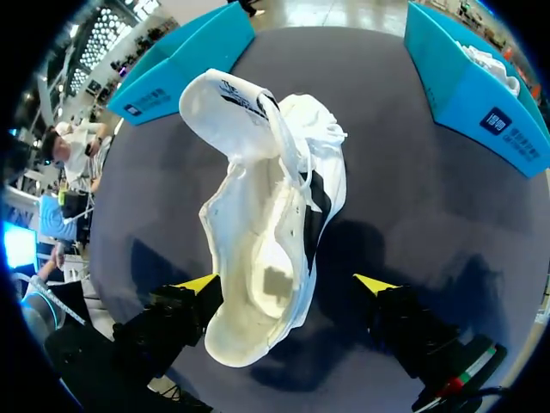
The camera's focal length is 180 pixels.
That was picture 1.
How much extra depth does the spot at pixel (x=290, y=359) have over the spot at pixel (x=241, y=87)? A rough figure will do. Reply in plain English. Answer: How much farther the spot at pixel (x=290, y=359) is than the spot at pixel (x=241, y=87) from the camera: 5 inches.
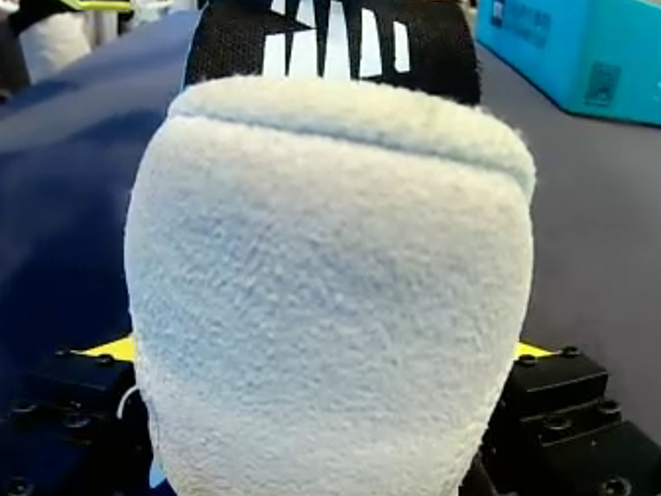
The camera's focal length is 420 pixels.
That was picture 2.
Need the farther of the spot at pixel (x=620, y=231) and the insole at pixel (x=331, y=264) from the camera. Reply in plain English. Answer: Comparing how far the spot at pixel (x=620, y=231) and the insole at pixel (x=331, y=264) are from the camera, the farther is the spot at pixel (x=620, y=231).
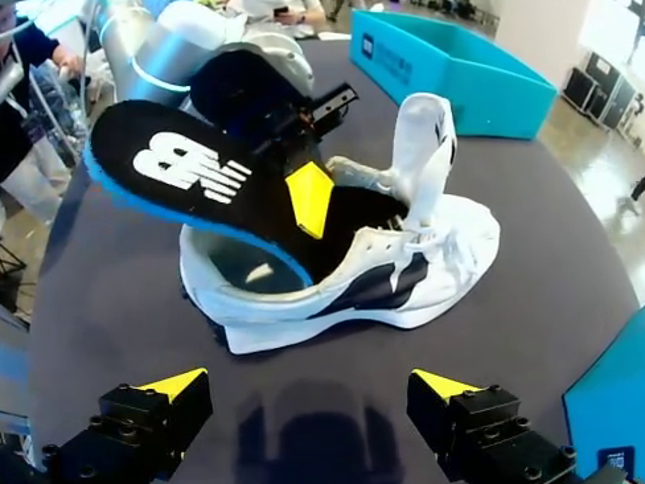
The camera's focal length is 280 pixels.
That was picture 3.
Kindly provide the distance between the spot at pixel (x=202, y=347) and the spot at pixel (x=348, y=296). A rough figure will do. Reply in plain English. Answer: The spot at pixel (x=202, y=347) and the spot at pixel (x=348, y=296) are 6 inches apart.
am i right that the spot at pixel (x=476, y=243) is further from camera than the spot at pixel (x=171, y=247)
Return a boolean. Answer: false
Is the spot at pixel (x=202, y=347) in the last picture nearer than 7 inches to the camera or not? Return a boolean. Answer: false
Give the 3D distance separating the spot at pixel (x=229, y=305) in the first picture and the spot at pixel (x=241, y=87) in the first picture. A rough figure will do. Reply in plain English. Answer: Measured point to point, the spot at pixel (x=229, y=305) in the first picture and the spot at pixel (x=241, y=87) in the first picture are 6 inches apart.
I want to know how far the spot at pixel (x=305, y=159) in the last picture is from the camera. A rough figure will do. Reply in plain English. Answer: The spot at pixel (x=305, y=159) in the last picture lies at roughly 7 inches from the camera.
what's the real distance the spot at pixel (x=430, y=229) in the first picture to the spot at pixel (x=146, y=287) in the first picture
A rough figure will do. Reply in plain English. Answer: The direct distance between the spot at pixel (x=430, y=229) in the first picture and the spot at pixel (x=146, y=287) in the first picture works out to 20 inches.
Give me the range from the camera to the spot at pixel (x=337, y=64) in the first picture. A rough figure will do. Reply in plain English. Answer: Looking through the camera, the spot at pixel (x=337, y=64) in the first picture is about 10 inches away.
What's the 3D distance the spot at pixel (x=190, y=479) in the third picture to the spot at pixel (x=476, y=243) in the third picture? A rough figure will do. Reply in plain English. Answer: The direct distance between the spot at pixel (x=190, y=479) in the third picture and the spot at pixel (x=476, y=243) in the third picture works out to 13 inches.
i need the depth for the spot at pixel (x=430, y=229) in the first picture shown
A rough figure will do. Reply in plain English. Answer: The distance from the camera to the spot at pixel (x=430, y=229) in the first picture shown is 7 inches.
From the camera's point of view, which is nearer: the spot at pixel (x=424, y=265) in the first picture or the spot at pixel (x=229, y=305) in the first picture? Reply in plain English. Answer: Weighing the spot at pixel (x=424, y=265) in the first picture against the spot at pixel (x=229, y=305) in the first picture for camera distance, the nearer is the spot at pixel (x=229, y=305) in the first picture.
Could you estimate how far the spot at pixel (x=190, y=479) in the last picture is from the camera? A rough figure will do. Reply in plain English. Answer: The spot at pixel (x=190, y=479) in the last picture appears at a camera distance of 6 inches.
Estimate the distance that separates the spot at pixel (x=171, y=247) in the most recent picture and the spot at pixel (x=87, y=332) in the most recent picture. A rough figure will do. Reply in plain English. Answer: The spot at pixel (x=171, y=247) in the most recent picture and the spot at pixel (x=87, y=332) in the most recent picture are 6 inches apart.
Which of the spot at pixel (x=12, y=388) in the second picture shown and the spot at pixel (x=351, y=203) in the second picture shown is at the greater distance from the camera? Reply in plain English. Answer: Between the spot at pixel (x=12, y=388) in the second picture shown and the spot at pixel (x=351, y=203) in the second picture shown, the greater distance from the camera belongs to the spot at pixel (x=12, y=388) in the second picture shown.
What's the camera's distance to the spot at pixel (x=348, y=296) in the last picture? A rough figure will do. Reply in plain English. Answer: Seen from the camera, the spot at pixel (x=348, y=296) in the last picture lies at a depth of 7 inches.
